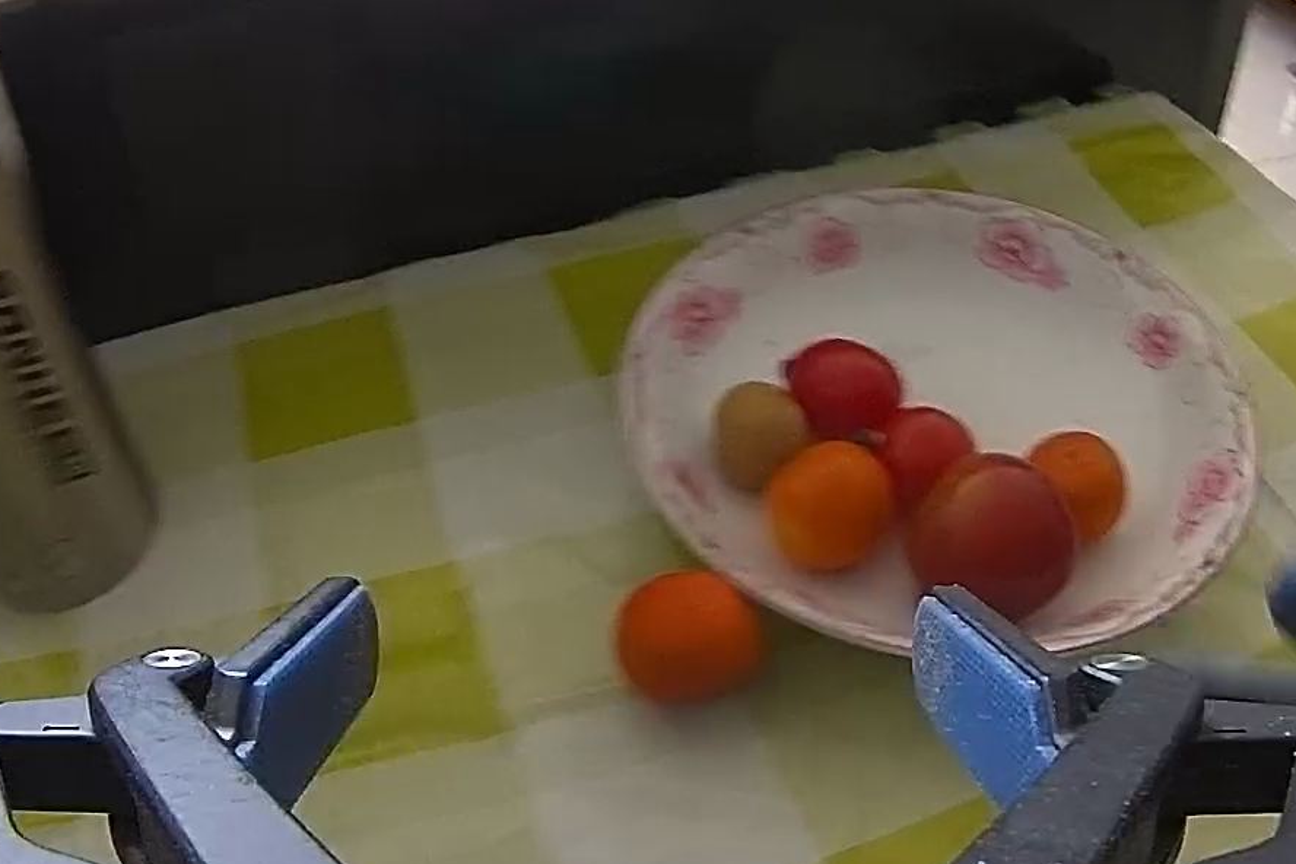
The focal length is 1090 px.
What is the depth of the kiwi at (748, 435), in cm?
29.3
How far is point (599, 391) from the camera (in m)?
0.345
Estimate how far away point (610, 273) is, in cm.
38.7
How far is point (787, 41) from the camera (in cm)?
39.0
